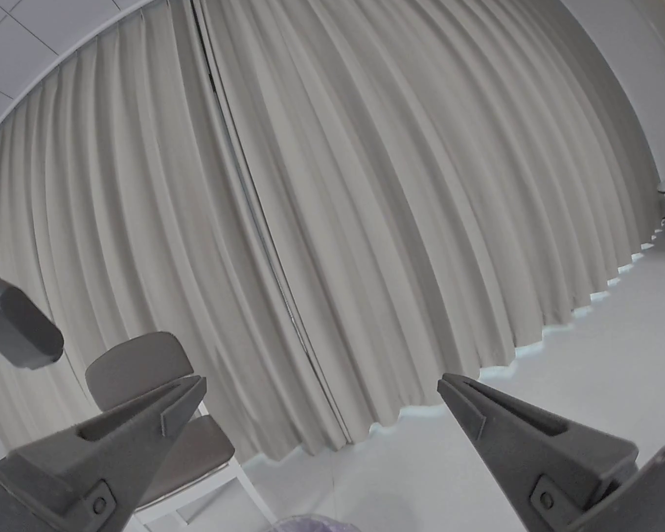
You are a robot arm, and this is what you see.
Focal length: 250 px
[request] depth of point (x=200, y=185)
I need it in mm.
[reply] 966 mm.
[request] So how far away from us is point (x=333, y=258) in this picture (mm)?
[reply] 1012 mm.
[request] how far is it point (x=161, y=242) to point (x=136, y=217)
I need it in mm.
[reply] 172 mm.
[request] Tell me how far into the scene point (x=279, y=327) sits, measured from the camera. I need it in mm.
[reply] 1072 mm.
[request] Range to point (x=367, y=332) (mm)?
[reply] 1029 mm.
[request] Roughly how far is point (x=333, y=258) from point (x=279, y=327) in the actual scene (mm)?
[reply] 383 mm.
